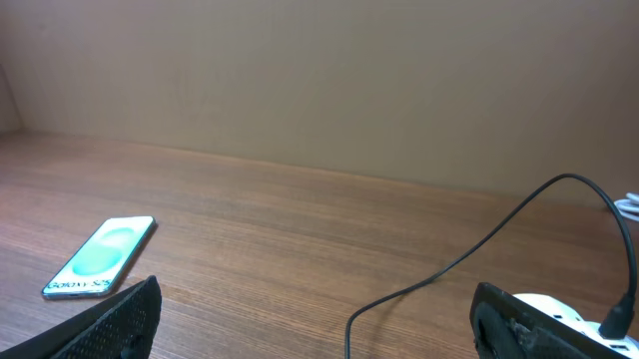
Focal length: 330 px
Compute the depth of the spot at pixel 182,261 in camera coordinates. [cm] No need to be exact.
39 cm.
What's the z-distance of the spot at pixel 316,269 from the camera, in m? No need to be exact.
0.38 m.
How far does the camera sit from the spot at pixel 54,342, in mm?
59 mm.
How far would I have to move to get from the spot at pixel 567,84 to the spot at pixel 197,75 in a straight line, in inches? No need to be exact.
26 in.
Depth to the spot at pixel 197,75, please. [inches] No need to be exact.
26 in.
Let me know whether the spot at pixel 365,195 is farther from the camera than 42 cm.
Yep.
